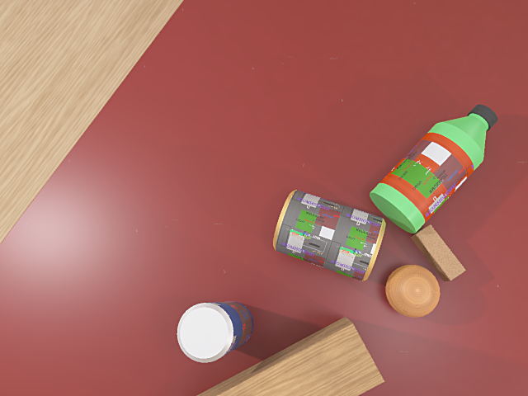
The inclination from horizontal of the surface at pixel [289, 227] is 17 deg.
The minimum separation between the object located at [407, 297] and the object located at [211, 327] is 6in.
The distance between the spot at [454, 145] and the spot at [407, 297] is 7in.
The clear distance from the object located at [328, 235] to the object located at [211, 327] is 3in.
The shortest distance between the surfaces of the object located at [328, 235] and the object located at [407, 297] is 1in.
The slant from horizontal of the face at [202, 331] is 0 deg.
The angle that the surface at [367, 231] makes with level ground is 20 deg.
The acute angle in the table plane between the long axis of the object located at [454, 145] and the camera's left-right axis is 45 deg.
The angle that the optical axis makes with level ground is 76 deg.
